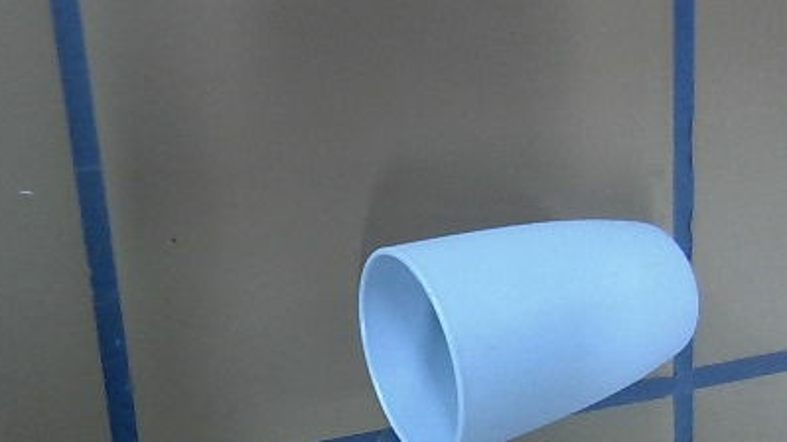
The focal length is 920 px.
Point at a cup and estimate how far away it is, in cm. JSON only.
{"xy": [503, 330], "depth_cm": 28.8}
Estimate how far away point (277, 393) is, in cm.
35.9
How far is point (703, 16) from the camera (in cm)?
37.1
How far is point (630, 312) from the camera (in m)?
0.310
